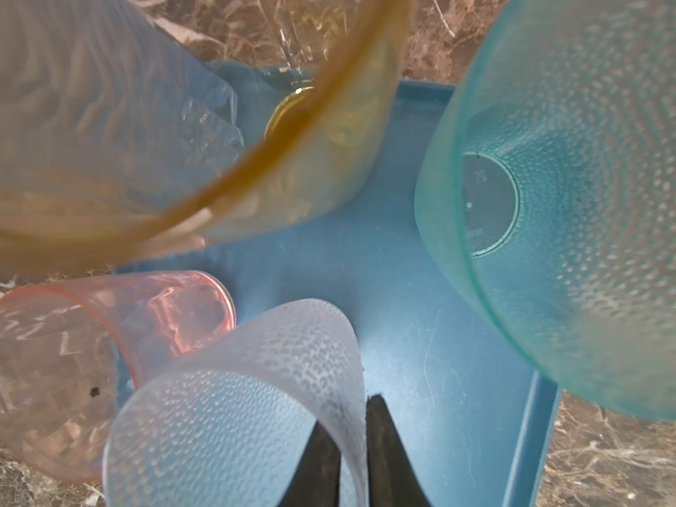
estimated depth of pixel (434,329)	6.5 inches.
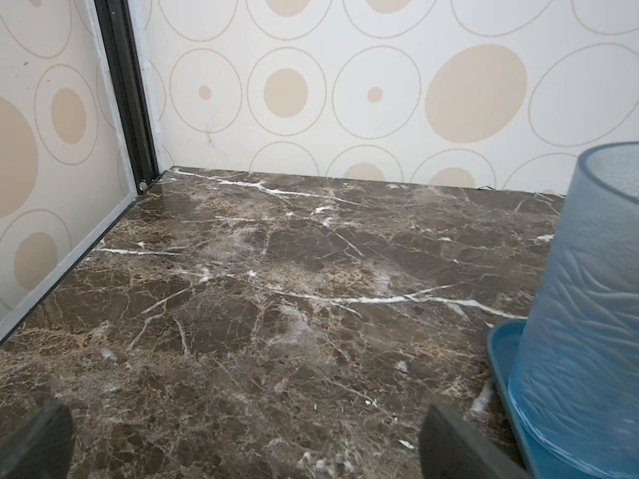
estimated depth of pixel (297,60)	17.2 inches.
